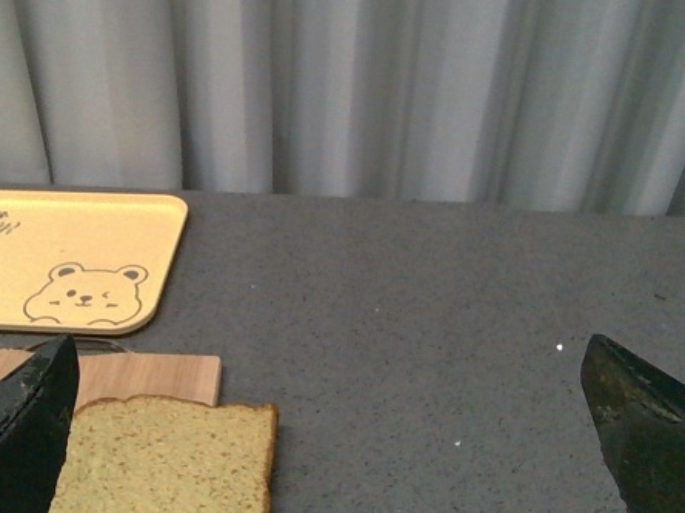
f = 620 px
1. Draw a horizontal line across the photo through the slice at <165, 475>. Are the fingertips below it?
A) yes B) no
B
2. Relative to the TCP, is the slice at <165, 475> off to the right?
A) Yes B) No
B
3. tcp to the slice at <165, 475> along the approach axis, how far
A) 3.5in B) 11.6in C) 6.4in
C
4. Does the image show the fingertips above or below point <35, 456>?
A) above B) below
A
